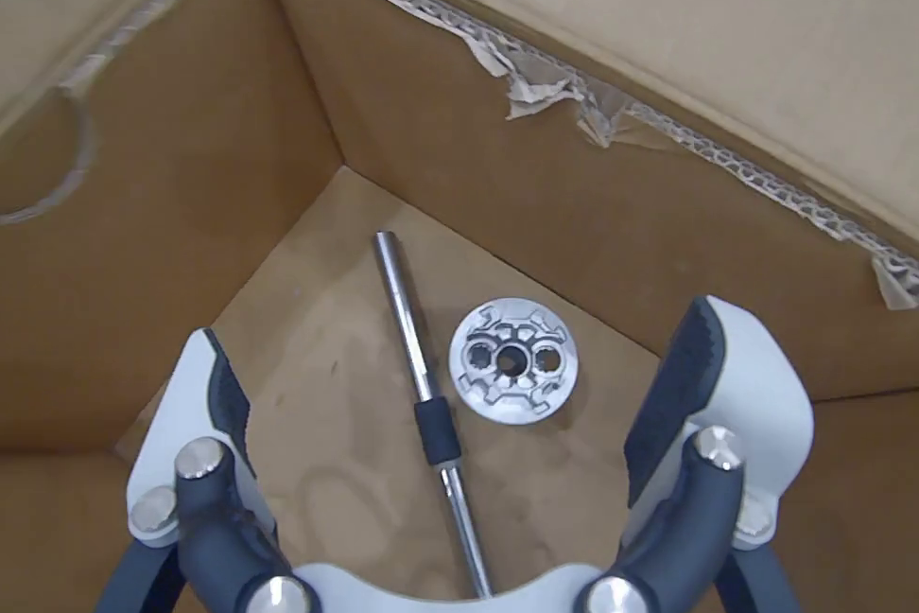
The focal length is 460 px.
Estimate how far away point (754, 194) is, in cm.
12.3
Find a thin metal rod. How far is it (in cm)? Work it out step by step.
Location: (388, 251)
Edges: (382, 232), (428, 401)
Span in the image = √((428 − 382)² + (401 − 232)²) = 175 px
Real span ≈ 10.0 cm
Depth = focal length × real span / span in the image = 460 × 10.0 / 175 = 26.3 cm
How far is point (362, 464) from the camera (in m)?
0.247
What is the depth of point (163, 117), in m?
0.168
